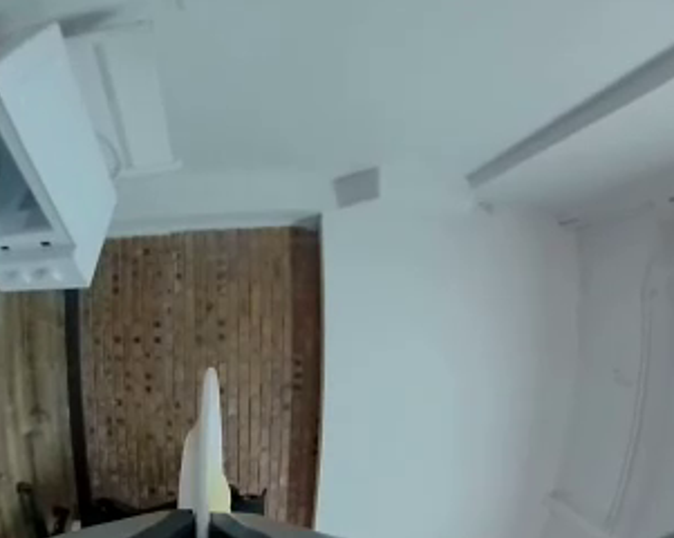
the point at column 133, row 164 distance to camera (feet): 2.5
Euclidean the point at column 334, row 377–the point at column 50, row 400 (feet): 4.9
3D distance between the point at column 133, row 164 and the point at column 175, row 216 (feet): 2.7
